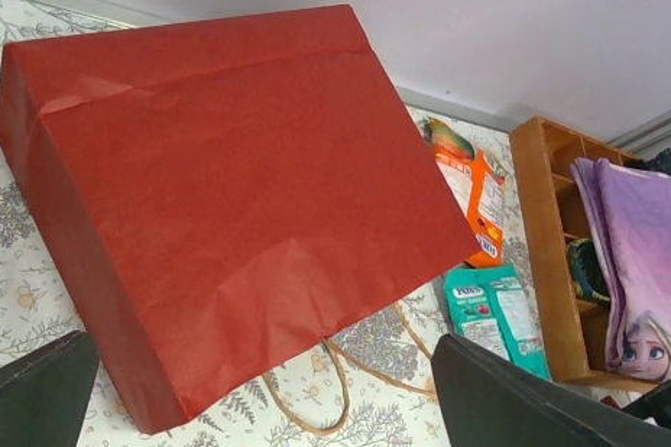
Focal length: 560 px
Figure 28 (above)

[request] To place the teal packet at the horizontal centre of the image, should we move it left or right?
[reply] Left
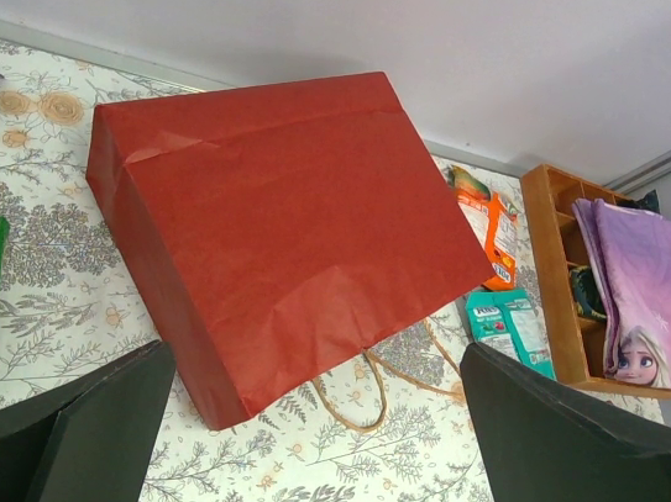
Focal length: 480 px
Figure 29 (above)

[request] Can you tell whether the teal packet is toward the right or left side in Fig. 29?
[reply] Right
